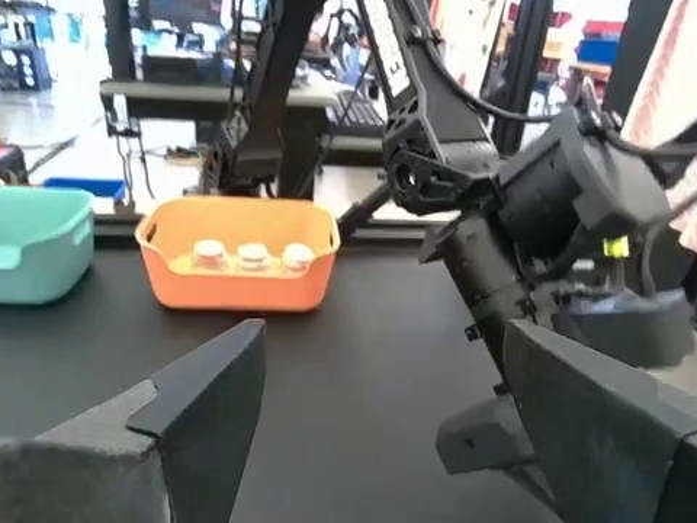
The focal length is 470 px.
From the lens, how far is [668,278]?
2.226m

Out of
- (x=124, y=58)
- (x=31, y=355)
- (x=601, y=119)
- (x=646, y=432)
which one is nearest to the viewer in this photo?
(x=646, y=432)

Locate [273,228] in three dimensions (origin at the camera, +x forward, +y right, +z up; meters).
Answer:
(0.586, -0.093, 0.040)

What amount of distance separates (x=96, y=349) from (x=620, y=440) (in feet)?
1.470

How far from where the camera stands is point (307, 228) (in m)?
0.585

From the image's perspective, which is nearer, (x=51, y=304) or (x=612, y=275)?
(x=612, y=275)

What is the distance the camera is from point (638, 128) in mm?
2247

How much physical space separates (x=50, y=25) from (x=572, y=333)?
548.4 cm

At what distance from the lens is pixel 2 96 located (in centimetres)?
412.9

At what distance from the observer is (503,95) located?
0.618 meters

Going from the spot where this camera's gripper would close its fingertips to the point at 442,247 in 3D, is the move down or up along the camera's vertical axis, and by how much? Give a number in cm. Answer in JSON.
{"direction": "up", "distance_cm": 2.9}

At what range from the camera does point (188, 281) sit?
1.524ft

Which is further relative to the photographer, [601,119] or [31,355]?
[31,355]

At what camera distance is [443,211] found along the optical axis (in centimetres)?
31.9

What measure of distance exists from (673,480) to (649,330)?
21.6cm

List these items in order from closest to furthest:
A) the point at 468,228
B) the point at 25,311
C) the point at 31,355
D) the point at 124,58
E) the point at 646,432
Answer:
the point at 646,432, the point at 468,228, the point at 31,355, the point at 25,311, the point at 124,58

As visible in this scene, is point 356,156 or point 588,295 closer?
point 588,295

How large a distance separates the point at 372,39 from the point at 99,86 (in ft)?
2.503

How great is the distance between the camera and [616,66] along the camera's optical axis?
2.345 metres

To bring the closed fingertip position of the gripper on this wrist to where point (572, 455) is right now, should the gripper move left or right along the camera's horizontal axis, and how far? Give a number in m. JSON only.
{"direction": "right", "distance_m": 0.029}

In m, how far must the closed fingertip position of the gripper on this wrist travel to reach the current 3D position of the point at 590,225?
0.182

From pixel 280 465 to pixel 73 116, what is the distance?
4573mm

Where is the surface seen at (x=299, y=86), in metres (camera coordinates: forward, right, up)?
(1.028, -0.107, 0.382)

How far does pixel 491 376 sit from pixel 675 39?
7.630 feet

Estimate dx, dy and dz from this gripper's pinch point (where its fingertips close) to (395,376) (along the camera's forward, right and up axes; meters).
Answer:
(0.321, 0.035, -0.085)

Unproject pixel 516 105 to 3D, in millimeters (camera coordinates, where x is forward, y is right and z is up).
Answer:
(624, 221, 206)

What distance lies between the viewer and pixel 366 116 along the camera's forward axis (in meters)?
1.053
